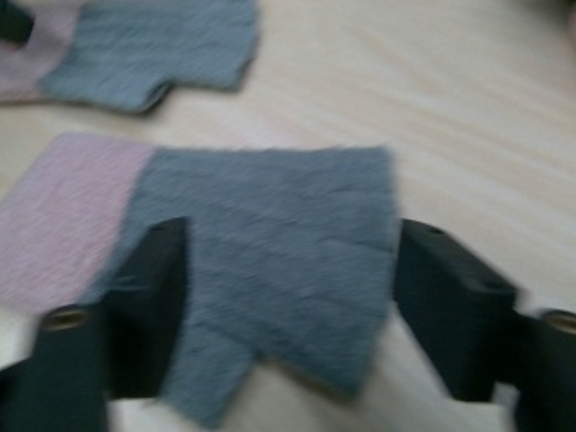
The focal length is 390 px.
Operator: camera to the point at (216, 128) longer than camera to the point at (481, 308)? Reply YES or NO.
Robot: YES
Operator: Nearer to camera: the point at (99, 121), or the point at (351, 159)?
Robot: the point at (351, 159)
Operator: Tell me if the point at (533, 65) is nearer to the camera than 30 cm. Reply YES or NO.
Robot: YES
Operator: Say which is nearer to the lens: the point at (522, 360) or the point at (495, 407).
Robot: the point at (522, 360)
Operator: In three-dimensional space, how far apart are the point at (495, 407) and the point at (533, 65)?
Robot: 15.8 cm
